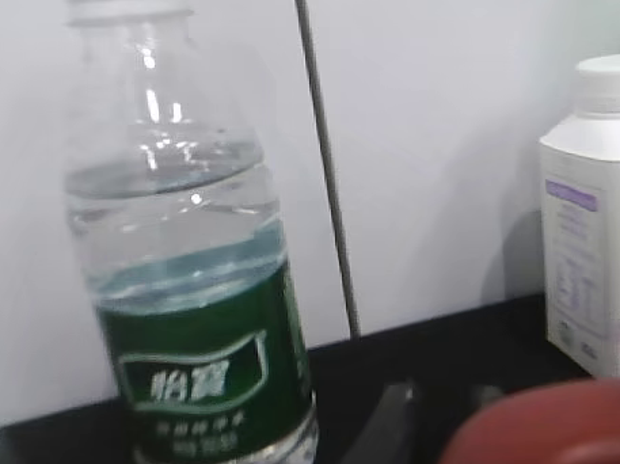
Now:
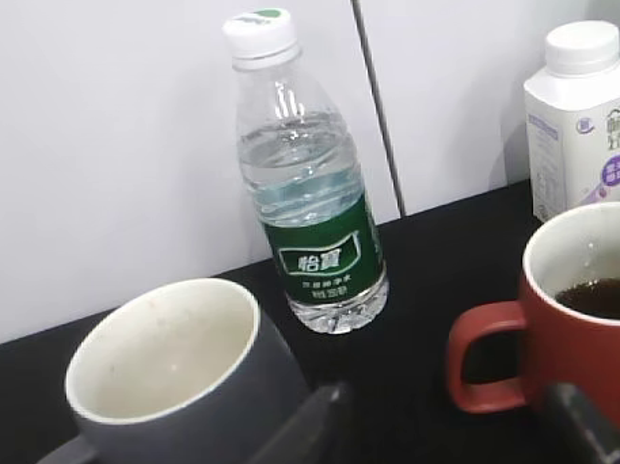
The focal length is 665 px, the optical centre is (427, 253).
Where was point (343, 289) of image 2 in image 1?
[231, 440]
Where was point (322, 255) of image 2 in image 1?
[194, 372]
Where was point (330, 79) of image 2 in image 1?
[257, 120]
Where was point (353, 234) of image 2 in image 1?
[256, 336]
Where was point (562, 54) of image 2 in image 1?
[606, 83]
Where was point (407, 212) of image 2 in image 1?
[361, 331]
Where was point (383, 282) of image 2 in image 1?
[306, 433]
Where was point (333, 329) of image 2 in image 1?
out of view
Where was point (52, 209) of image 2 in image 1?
out of view
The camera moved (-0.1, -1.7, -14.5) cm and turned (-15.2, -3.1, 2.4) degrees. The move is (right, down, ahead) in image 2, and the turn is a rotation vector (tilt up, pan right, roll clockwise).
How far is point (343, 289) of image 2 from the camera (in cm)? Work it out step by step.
Match in image 1: (231, 440)
Lens distortion: small
Corrected for the turn = (231, 440) rotated by (15.2, 3.1, -2.4) degrees = (280, 264)
Parallax in x = 280 − 343 = -63 px
Pixels from centre = 280 − 427 = -147 px
Depth = (focal length × move right − pixels from centre × move ahead) / parallax = (665 × (-0.1) − (-147) × (-14.5)) / (-63) = (-66.5 − 2131.5) / (-63) = -2198 / (-63) = 34.9 cm
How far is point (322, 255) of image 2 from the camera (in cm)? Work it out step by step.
Match in image 1: (194, 372)
Lens distortion: small
Corrected for the turn = (194, 372) rotated by (15.2, 3.1, -2.4) degrees = (238, 202)
Parallax in x = 238 − 322 = -84 px
Pixels from centre = 238 − 427 = -189 px
Depth = (focal length × move right − pixels from centre × move ahead) / parallax = (665 × (-0.1) − (-189) × (-14.5)) / (-84) = (-66.5 − 2740.5) / (-84) = -2807 / (-84) = 33.4 cm
